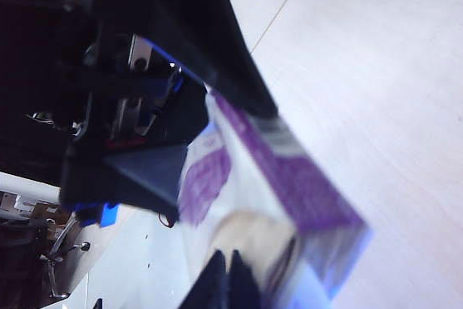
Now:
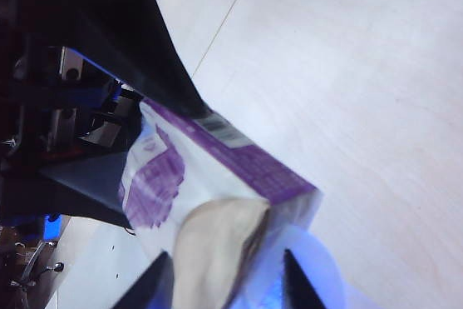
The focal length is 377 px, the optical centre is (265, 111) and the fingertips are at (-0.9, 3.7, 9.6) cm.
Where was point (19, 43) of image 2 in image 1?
[91, 30]
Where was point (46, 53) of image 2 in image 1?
[115, 41]
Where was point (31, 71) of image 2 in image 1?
[101, 58]
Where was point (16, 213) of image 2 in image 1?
[78, 199]
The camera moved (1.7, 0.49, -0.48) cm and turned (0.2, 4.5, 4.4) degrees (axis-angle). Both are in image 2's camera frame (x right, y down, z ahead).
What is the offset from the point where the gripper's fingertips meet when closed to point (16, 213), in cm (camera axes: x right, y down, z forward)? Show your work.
Match in image 1: (78, 199)
Lens distortion: small
With the camera's turn undone = (78, 199) rotated by (-0.2, -4.5, -4.4) degrees = (47, 220)
Parallax in x = 47 − 16 = 31 px
Pixels from centre = 47 − 265 = -218 px
Depth = (focal length × move right − pixels from centre × move ahead) ÷ parallax = (377 × 1.7 − (-218) × (-0.48)) ÷ 31 = (640.9 − 104.64) ÷ 31 = 536.26 ÷ 31 = 17.3 cm
Right of the camera = (x − centre x) × depth ÷ focal length = (16 − 265) × 17.3 ÷ 377 = -11.4 cm
Down from the camera = (y − centre y) × depth ÷ focal length = (213 − 111) × 17.3 ÷ 377 = 4.7 cm
From the fingertips = (right, down, depth) − fingertips = (-11.4, 4.7, 17.3) − (-0.9, 3.7, 9.6) = (-10.5, 1.0, 7.7) cm
Between the fingers? no
